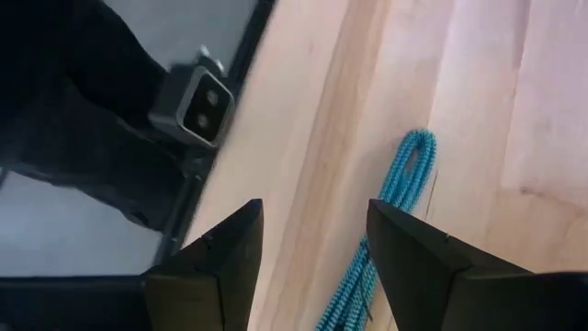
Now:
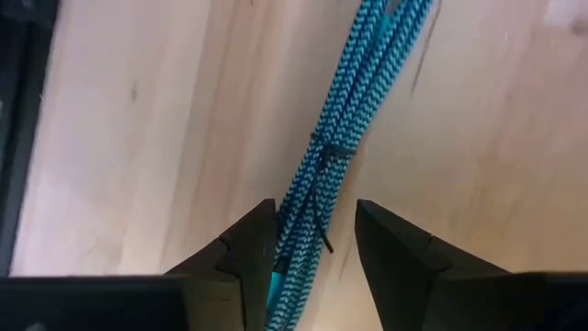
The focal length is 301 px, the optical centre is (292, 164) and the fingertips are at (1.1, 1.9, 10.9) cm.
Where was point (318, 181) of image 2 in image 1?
[363, 272]
